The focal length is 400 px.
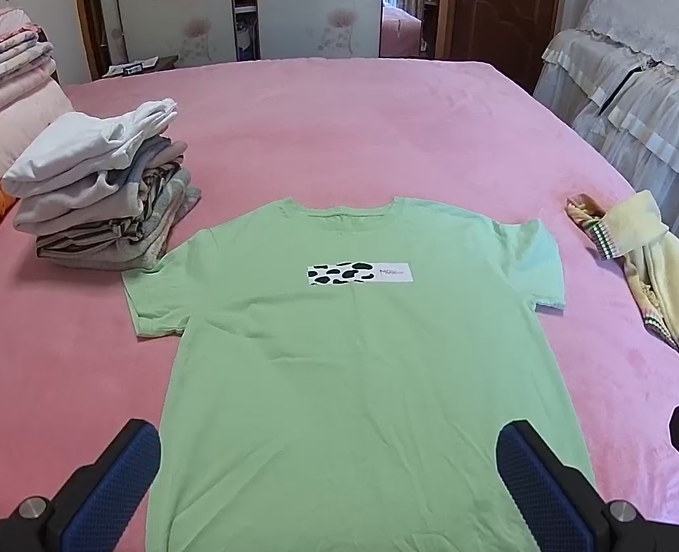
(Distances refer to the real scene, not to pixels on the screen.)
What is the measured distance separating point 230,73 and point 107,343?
125.8 cm

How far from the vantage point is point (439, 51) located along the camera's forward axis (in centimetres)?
205.5

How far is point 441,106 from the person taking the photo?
1060mm

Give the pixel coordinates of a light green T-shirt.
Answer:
[359, 390]

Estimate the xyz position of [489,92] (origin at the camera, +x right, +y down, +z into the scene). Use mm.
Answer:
(503, -622, 1184)

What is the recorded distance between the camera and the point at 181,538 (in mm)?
284

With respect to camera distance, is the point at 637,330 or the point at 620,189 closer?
the point at 637,330

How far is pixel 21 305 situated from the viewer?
1.579 ft

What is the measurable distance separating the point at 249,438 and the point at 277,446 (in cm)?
3.0

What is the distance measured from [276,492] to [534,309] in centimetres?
39.3

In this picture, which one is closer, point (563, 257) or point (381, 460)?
point (381, 460)

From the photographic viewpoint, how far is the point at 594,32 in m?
1.371

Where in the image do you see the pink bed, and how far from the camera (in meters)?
(327, 130), 0.896 meters

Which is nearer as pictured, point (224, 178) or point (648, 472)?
point (648, 472)

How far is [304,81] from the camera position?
1.226 m

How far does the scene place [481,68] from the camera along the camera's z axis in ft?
4.688

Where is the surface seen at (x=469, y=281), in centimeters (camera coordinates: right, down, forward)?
(17.6, 0.6, 52.4)

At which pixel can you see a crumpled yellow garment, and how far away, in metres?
(646, 266), 0.530 metres

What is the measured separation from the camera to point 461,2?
7.469 ft
